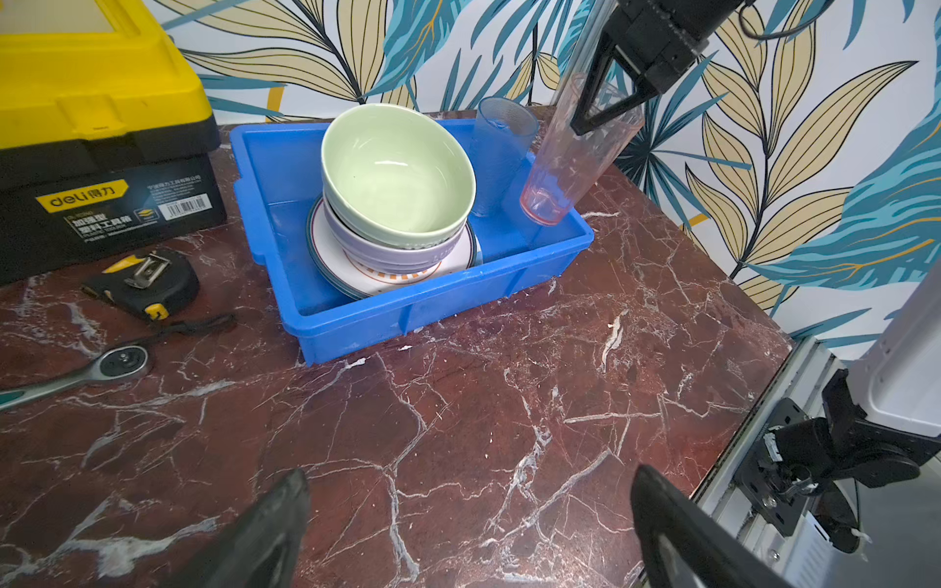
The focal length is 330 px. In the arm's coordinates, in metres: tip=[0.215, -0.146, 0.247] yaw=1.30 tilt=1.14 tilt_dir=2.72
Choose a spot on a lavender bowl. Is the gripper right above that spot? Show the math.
Lavender bowl: pixel (402, 255)
Going straight down, the gripper lands at: (381, 536)
Offset right in the image: about -0.020 m (measured parallel to the ground, though from here the point appears right of the landing spot)
Offset up in the image: about 0.208 m
Image right, in the arm's axes = (cos(yaw), sin(yaw)) = (cos(1.30), sin(1.30)) = (0.267, 0.964)
Image up, in the arm's axes = (-sin(yaw), cos(yaw)) = (-0.964, 0.267)
Move = offset right * image right + offset up * image up = -0.020 * (0.267, 0.964) + 0.208 * (-0.964, 0.267) = (-0.206, 0.036) m
Target = tip + move = (0.215, -0.146) + (-0.206, 0.036) = (0.009, -0.110) m
Distance to move = sqrt((-0.206)^2 + 0.036^2) = 0.209 m
Lined up (within 0.02 m)? 0.209 >= 0.02, so no
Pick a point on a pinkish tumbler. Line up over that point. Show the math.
Pinkish tumbler: pixel (570, 168)
Going straight down, the gripper lands at: (381, 536)
Offset right in the image: about 0.134 m
Offset up in the image: about 0.291 m
Image right, in the arm's axes = (cos(yaw), sin(yaw)) = (cos(1.30), sin(1.30)) = (0.267, 0.964)
Image up, in the arm's axes = (-sin(yaw), cos(yaw)) = (-0.964, 0.267)
Move = offset right * image right + offset up * image up = 0.134 * (0.267, 0.964) + 0.291 * (-0.964, 0.267) = (-0.245, 0.207) m
Target = tip + move = (0.215, -0.146) + (-0.245, 0.207) = (-0.030, 0.061) m
Distance to move = sqrt((-0.245)^2 + 0.207^2) = 0.321 m
Lined up already (within 0.02 m)? 0.321 >= 0.02, so no
